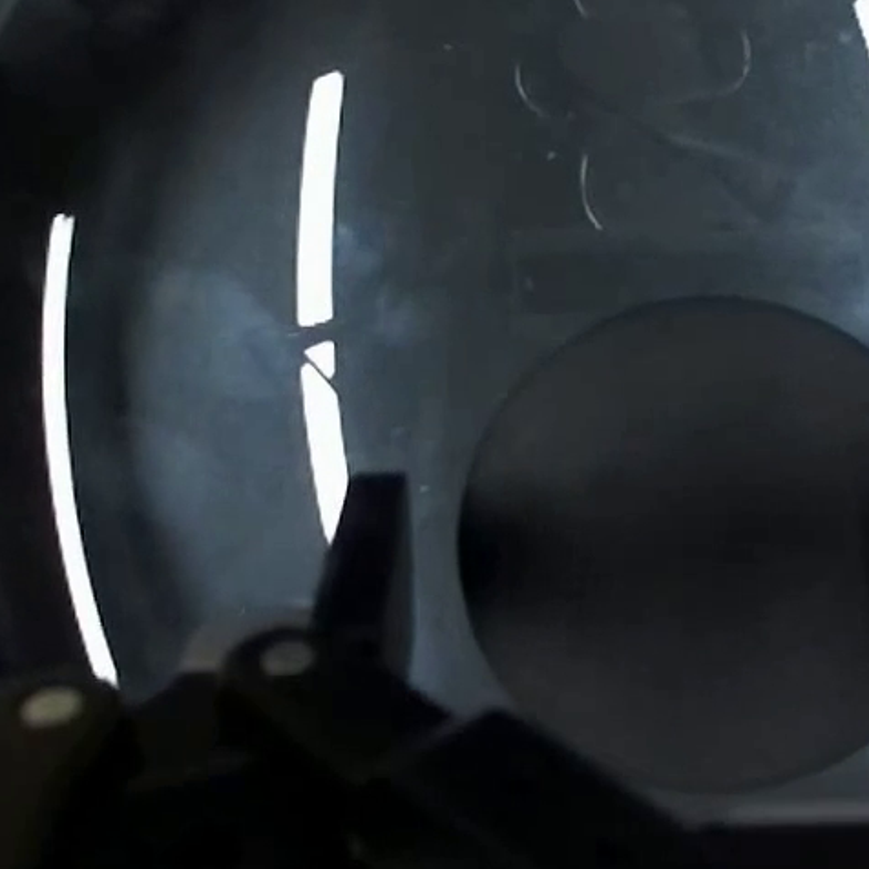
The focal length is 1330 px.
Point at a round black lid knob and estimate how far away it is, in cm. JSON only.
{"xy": [714, 548], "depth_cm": 14.8}
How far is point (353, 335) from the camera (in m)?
0.265
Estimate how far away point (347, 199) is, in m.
0.262
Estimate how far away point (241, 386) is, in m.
0.265
